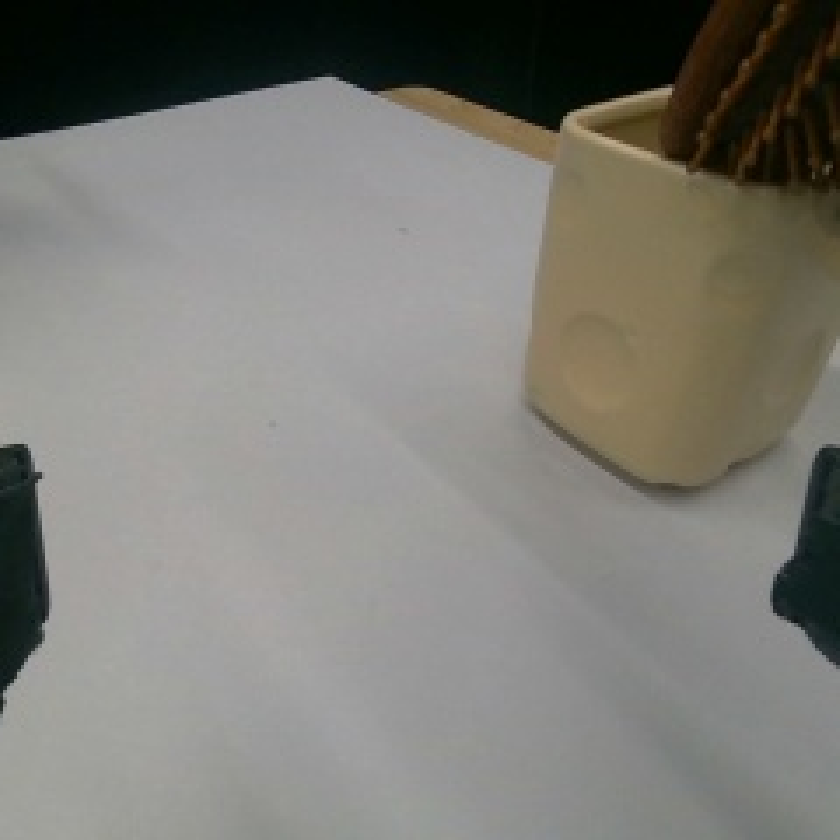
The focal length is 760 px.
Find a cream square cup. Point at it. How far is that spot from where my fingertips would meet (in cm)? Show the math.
Where the fingertips would meet: pixel (409, 464), depth: about 11.2 cm
Cream square cup: pixel (701, 271), depth: about 20.7 cm
Forward = object depth - fingertip depth = 20.7 - 11.2 = 9.5 cm
Right of the fingertips: about 8.8 cm
Down from the fingertips: about -4.7 cm
Straight-line distance = sqrt(forward^2 + right^2 + down^2) = sqrt(9.5^2 + 8.8^2 + (-4.7)^2) = 13.8 cm
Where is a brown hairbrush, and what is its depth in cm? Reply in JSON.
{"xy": [838, 92], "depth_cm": 16.8}
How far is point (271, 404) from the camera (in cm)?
30.6
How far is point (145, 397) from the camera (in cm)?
31.1
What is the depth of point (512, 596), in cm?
22.9
